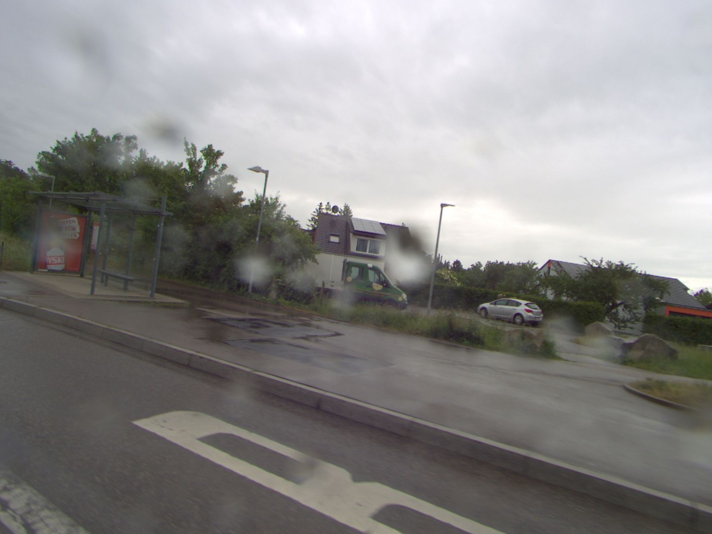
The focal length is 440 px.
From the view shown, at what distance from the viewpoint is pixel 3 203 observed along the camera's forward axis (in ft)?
124

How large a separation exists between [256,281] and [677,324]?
2595cm

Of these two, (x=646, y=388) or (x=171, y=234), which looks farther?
(x=171, y=234)

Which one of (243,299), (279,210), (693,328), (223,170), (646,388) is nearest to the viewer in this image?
(646,388)

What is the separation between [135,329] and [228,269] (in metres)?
10.0

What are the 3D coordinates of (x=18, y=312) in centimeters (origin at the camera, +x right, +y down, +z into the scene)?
(-618, 81, 808)

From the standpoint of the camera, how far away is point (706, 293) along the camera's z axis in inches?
3106

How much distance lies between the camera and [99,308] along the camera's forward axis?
892 centimetres

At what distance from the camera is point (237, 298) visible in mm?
16095

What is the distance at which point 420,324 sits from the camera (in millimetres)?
12173

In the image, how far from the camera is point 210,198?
727 inches

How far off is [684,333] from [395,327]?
24.3 metres

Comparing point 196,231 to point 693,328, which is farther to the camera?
point 693,328

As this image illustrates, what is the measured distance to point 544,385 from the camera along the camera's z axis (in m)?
6.44

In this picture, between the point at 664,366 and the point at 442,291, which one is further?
the point at 442,291

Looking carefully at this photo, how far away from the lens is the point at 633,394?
6497 mm

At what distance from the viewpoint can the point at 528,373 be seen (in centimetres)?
748

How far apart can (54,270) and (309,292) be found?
796cm

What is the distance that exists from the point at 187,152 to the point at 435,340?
576 inches

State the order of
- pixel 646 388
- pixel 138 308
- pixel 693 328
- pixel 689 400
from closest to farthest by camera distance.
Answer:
pixel 689 400 → pixel 646 388 → pixel 138 308 → pixel 693 328

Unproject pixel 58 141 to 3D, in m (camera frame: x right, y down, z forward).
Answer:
(-20.72, -8.39, 31.01)

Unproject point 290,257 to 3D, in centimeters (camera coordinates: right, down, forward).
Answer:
(-315, -43, 2134)

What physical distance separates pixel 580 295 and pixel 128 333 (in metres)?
31.5
